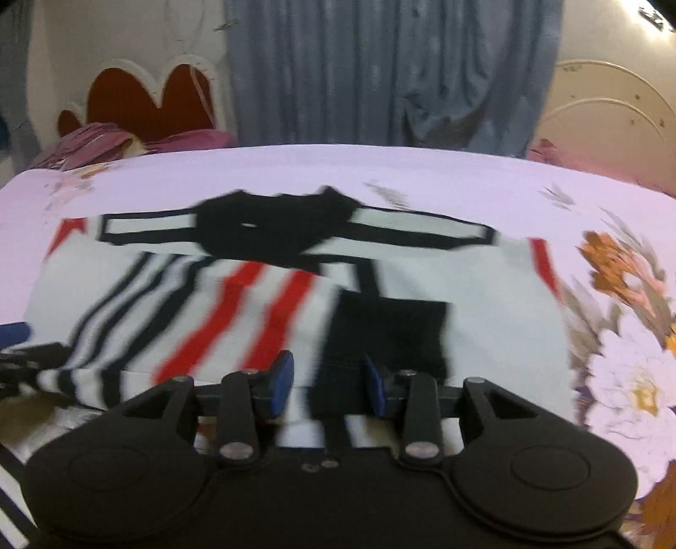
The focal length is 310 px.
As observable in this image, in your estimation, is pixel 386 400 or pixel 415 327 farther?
pixel 415 327

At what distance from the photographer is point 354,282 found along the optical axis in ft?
0.683

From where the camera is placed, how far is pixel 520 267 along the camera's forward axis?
0.205 metres

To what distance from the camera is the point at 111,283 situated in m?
0.215

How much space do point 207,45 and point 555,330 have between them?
1674 mm

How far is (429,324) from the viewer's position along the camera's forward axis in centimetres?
17.5

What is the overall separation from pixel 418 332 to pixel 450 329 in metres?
0.021

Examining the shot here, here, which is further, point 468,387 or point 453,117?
point 453,117

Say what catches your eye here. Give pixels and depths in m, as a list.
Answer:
- garment (389, 334): 0.172 m

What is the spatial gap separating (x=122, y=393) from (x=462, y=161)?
426mm

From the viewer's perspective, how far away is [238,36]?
3.325ft

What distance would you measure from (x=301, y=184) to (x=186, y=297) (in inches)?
7.18

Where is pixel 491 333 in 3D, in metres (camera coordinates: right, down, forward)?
(0.096, 0.028, 0.170)

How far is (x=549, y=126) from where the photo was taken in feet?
3.525

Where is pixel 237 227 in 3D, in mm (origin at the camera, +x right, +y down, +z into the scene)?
(-82, -51, 260)

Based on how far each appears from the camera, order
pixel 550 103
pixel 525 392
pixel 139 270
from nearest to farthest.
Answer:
pixel 525 392 < pixel 139 270 < pixel 550 103

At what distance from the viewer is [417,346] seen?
16.6 cm

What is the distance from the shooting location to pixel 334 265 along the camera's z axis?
0.726 feet
